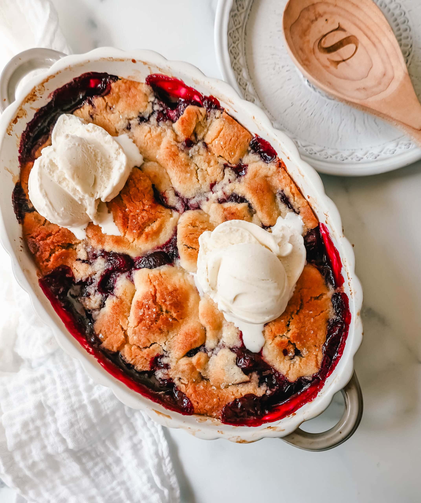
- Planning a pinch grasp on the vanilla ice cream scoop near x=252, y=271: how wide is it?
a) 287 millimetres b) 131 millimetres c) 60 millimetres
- c)
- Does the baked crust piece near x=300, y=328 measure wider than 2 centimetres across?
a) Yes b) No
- a)
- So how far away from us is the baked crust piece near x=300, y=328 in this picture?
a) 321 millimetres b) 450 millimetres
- a)
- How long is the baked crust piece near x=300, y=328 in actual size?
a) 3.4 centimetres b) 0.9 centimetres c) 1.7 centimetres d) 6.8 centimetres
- d)
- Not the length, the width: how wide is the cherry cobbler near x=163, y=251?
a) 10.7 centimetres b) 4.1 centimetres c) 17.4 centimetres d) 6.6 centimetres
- c)
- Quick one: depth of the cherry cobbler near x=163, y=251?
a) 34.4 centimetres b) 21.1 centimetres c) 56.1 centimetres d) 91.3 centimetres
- a)
